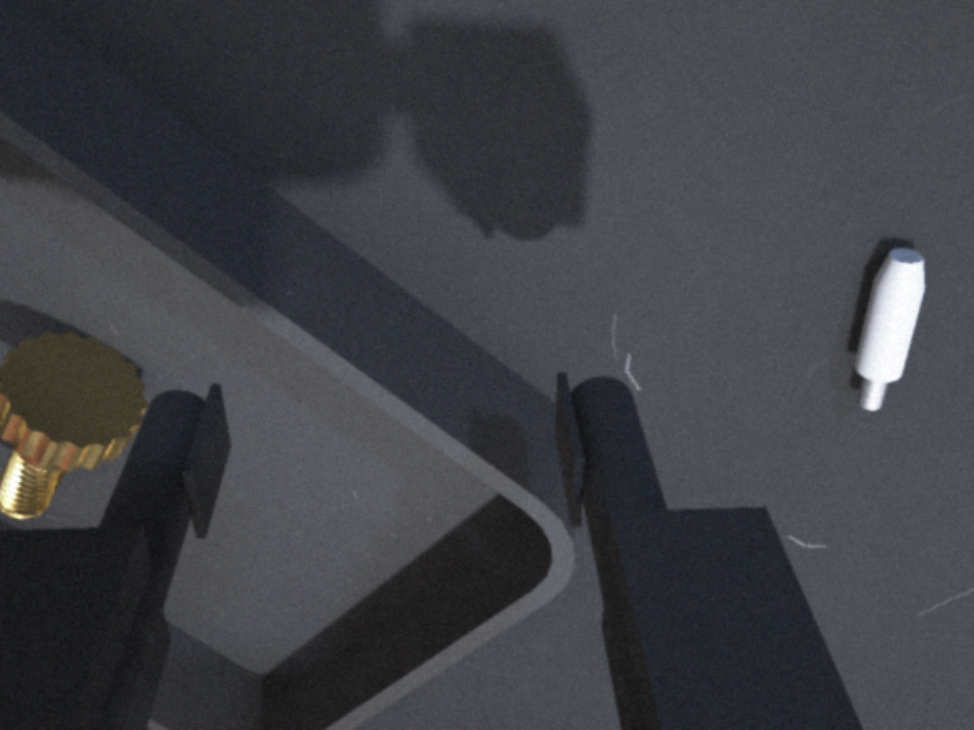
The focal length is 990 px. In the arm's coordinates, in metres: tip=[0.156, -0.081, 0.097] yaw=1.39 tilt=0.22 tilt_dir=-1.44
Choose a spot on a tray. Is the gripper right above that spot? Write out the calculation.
Tray: at (314, 471)
Spot straight below the gripper: (452, 242)
Offset right in the picture ≈ -0.043 m
Offset up in the picture ≈ -0.079 m
Picture right, in the arm's axes = (cos(yaw), sin(yaw)) = (cos(1.39), sin(1.39)) = (0.180, 0.984)
Picture up, in the arm's axes = (-sin(yaw), cos(yaw)) = (-0.984, 0.180)
Move = offset right × picture right + offset up × picture up = -0.043 × (0.180, 0.984) + (-0.079) × (-0.984, 0.180) = (0.070, -0.057) m
New position = tip + move = (0.156, -0.081) + (0.070, -0.057) = (0.226, -0.138) m
Distance to move = √(0.070² + (-0.057)²) = 0.090 m
Lined up (within 0.02 m)? 0.090 ≥ 0.02, so no
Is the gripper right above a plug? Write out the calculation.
Plug: at (888, 325)
Spot straight below the gripper: (452, 242)
Offset right in the picture ≈ 0.099 m
Offset up in the picture ≈ -0.007 m
Picture right, in the arm's axes = (cos(yaw), sin(yaw)) = (cos(1.39), sin(1.39)) = (0.180, 0.984)
Picture up, in the arm's axes = (-sin(yaw), cos(yaw)) = (-0.984, 0.180)
Move = offset right × picture right + offset up × picture up = 0.099 × (0.180, 0.984) + (-0.007) × (-0.984, 0.180) = (0.025, 0.096) m
New position = tip + move = (0.156, -0.081) + (0.025, 0.096) = (0.181, 0.015) m
Distance to move = √(0.025² + 0.096²) = 0.099 m
Lined up (within 0.02 m)? 0.099 ≥ 0.02, so no
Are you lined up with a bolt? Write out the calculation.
Bolt: at (60, 414)
Spot straight below the gripper: (452, 242)
Offset right in the picture ≈ -0.097 m
Offset up in the picture ≈ -0.040 m
Picture right, in the arm's axes = (cos(yaw), sin(yaw)) = (cos(1.39), sin(1.39)) = (0.180, 0.984)
Picture up, in the arm's axes = (-sin(yaw), cos(yaw)) = (-0.984, 0.180)
Move = offset right × picture right + offset up × picture up = -0.097 × (0.180, 0.984) + (-0.040) × (-0.984, 0.180) = (0.022, -0.103) m
New position = tip + move = (0.156, -0.081) + (0.022, -0.103) = (0.178, -0.184) m
Distance to move = √(0.022² + (-0.103)²) = 0.105 m
Lined up (within 0.02 m)? 0.105 ≥ 0.02, so no
